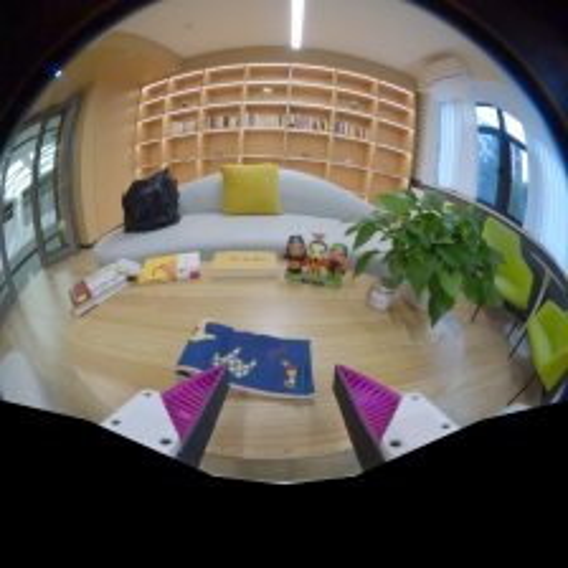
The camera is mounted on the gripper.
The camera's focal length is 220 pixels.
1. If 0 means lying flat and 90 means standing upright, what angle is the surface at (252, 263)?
3°
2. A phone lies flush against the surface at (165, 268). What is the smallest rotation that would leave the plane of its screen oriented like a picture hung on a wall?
89°
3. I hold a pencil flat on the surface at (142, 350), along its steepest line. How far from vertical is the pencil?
90°
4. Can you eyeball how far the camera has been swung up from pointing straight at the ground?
58°
